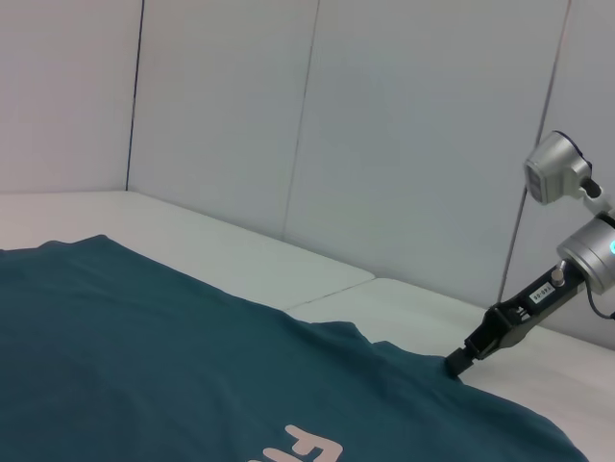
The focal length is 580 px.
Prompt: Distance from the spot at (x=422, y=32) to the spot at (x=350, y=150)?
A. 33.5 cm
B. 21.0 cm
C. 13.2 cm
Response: B

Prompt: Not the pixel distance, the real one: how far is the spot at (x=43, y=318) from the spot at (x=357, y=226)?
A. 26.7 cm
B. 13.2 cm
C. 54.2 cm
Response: C

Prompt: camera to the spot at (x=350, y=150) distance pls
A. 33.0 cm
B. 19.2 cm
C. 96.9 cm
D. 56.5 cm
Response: C

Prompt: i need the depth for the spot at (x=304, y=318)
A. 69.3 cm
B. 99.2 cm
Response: A

